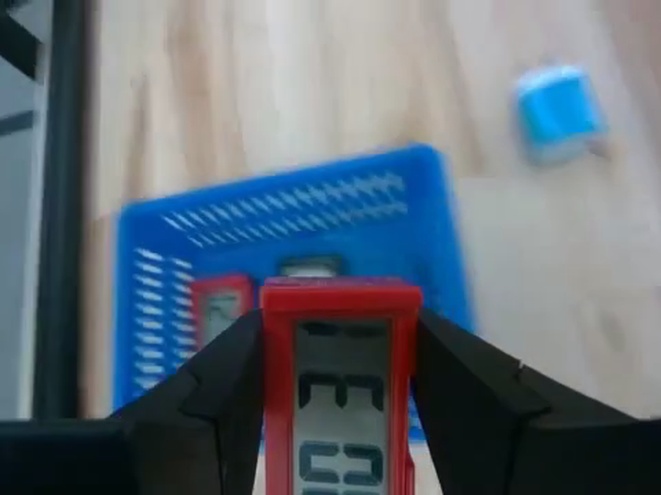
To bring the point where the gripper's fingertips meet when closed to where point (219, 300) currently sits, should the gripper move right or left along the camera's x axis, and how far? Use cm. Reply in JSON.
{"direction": "left", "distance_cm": 6.1}

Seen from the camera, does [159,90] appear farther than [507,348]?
Yes

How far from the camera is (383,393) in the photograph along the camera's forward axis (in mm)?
86

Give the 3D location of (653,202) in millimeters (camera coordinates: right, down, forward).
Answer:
(148, -20, 214)

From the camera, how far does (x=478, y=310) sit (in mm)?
217

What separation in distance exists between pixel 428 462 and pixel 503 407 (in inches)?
6.43

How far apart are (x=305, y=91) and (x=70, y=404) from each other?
9.01 inches

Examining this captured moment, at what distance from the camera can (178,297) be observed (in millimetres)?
230

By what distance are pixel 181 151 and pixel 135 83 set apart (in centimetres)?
7.1

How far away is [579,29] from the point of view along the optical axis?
243 mm

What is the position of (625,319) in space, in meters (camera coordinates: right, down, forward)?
(0.130, 0.032, 0.203)

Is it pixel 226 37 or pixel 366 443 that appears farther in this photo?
pixel 226 37

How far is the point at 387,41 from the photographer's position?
266mm

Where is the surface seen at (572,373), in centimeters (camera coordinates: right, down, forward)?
(10.6, 5.6, 20.2)

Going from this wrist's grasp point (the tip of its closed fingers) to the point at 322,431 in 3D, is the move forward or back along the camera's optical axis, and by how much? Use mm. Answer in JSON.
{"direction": "back", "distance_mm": 24}

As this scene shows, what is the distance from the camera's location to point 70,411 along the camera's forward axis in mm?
243

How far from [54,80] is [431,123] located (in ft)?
0.858

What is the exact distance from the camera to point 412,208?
0.214 meters

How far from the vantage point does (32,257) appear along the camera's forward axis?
0.274m

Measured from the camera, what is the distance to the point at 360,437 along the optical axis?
0.086 metres

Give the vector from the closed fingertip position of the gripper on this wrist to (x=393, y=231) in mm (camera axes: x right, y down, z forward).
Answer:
(28, -28, 118)

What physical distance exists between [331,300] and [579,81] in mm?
183

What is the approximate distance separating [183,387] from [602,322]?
200 millimetres

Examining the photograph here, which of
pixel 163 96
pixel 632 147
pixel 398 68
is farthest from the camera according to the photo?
pixel 163 96

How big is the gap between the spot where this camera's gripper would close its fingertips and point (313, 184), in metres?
0.099

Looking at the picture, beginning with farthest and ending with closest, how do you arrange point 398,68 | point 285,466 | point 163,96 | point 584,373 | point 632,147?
point 163,96 > point 398,68 > point 632,147 > point 584,373 > point 285,466

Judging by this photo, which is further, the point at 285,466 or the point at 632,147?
the point at 632,147
